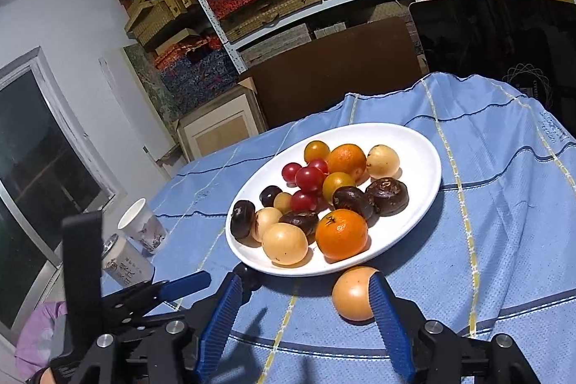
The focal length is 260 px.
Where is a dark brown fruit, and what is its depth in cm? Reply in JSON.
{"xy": [388, 193], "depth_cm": 23.4}
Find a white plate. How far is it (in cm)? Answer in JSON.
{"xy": [421, 163], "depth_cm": 26.0}
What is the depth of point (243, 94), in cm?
123.5
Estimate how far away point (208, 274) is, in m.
0.250
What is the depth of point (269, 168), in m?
0.379
